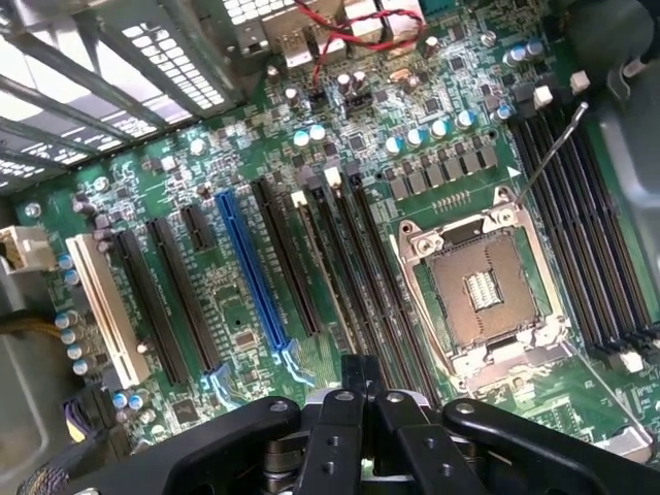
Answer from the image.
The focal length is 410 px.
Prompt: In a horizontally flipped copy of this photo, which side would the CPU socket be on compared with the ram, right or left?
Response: left

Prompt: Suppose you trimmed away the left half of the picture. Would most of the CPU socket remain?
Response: yes

